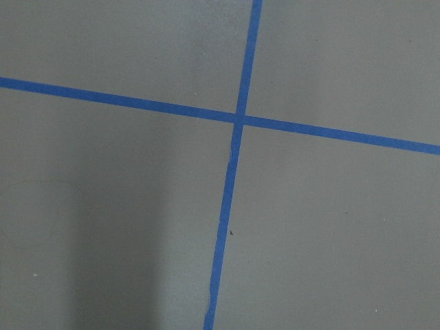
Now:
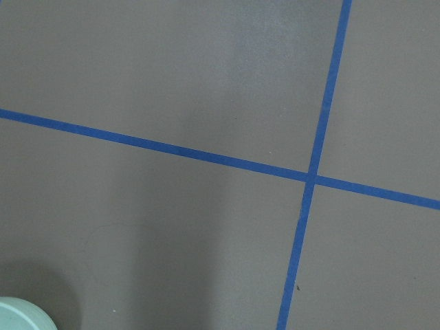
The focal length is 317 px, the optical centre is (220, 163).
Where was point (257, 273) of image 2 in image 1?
[189, 222]
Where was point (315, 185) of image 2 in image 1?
[244, 126]
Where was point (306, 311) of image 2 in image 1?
[241, 256]
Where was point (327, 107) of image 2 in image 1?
[252, 43]
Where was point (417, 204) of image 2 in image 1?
[346, 139]
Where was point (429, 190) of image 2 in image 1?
[357, 124]
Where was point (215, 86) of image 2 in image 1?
[131, 23]
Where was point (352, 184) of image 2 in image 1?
[281, 123]
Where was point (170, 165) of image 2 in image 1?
[86, 113]
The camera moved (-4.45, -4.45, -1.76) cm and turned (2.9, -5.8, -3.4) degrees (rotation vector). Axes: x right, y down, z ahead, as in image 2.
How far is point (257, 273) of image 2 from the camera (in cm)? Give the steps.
Match in image 1: (189, 222)
Lens distortion: small
Corrected for the turn = (189, 222) rotated by (-2.9, 5.8, 3.4) degrees = (217, 237)
Parallax in x = 217 − 257 = -40 px
Pixels from centre = 217 − 220 = -3 px
Depth = (focal length × move right − pixels from centre × move ahead) ÷ parallax = (317 × (-4.45) − (-3) × (-1.76)) ÷ (-40) = (-1410.65 − 5.28) ÷ (-40) = -1415.93 ÷ (-40) = 35.4 cm
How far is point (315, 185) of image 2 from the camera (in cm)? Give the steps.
Match in image 1: (244, 126)
Lens distortion: small
Corrected for the turn = (244, 126) rotated by (-2.9, 5.8, 3.4) degrees = (278, 144)
Parallax in y = 144 − 185 = -41 px
Pixels from centre = 144 − 163 = -19 px
Depth = (focal length × move down − pixels from centre × move ahead) ÷ parallax = (317 × (-4.45) − (-19) × (-1.76)) ÷ (-41) = (-1410.65 − 33.44) ÷ (-41) = -1444.09 ÷ (-41) = 35.2 cm
